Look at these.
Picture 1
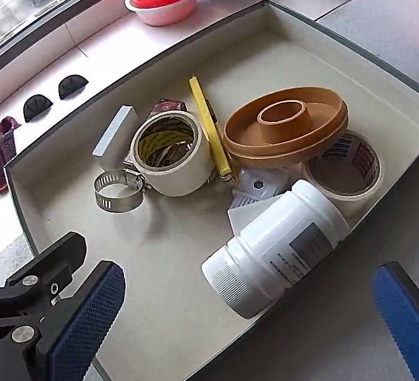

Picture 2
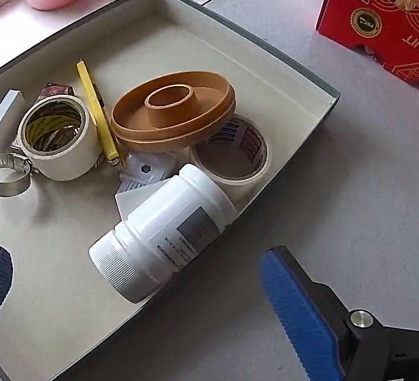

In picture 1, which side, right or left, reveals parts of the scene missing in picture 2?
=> left
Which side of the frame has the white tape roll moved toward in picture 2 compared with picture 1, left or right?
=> left
